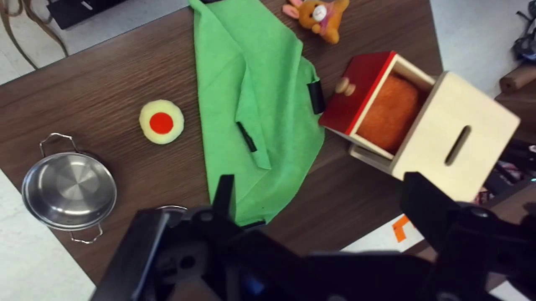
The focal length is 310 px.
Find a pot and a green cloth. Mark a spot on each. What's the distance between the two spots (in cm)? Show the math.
Pot: at (69, 191), depth ≈ 39.3 cm
Green cloth: at (268, 104), depth ≈ 42.0 cm
Difference in the image plane ≈ 27.8 cm
Depth difference = 42.0 − 39.3 = 2.7 cm
Straight-line distance = √(difference in the image plane² + depth difference²) = √(27.8² + 2.7²) = 27.9 cm
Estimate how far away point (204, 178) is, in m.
0.43
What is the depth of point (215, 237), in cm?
10.1
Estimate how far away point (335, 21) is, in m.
0.40
